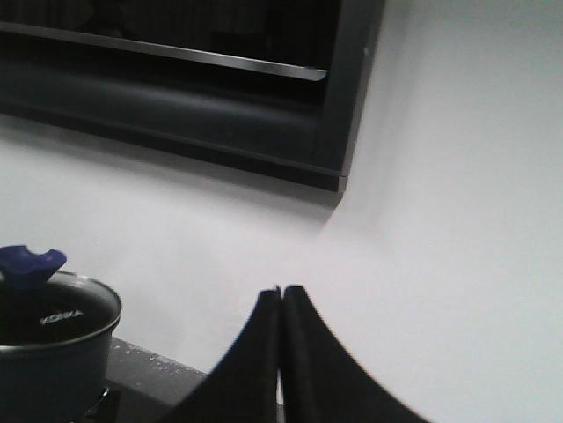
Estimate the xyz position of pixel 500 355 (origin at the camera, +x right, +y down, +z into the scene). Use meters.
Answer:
(0.252, 0.179, 0.509)

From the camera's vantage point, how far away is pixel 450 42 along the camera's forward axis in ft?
1.660

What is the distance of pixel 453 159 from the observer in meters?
0.513

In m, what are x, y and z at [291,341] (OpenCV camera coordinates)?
(0.001, 0.028, 0.086)

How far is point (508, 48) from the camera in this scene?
0.488 m

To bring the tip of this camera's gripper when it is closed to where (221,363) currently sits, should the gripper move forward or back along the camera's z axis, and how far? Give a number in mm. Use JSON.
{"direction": "back", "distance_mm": 40}

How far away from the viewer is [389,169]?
0.536 metres

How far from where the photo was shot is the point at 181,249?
63.3cm

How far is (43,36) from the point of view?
0.618m

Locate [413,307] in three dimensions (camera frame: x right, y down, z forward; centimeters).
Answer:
(16.0, 13.0, 53.6)

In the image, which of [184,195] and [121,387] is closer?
[121,387]

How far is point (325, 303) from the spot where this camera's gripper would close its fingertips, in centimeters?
46.7

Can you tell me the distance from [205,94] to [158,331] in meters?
0.357

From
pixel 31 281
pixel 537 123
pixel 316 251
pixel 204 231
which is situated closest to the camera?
pixel 31 281

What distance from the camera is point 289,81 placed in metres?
0.531

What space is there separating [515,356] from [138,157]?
564 mm

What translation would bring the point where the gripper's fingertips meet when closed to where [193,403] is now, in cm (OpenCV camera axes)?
(-1.4, -0.2, -5.2)

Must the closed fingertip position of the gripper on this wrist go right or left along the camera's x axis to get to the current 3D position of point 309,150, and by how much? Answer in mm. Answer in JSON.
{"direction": "right", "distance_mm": 29}

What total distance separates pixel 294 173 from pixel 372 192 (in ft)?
0.356

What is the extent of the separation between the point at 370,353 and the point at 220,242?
0.251 meters

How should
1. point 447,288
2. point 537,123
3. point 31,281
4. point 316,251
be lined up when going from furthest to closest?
1. point 316,251
2. point 447,288
3. point 537,123
4. point 31,281

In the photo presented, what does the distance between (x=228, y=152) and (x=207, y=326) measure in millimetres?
263

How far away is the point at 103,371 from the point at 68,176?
0.382 m

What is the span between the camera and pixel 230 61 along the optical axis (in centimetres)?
51.6

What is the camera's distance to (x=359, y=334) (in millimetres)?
558

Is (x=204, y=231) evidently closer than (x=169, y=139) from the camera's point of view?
No

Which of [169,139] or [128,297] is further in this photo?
[128,297]
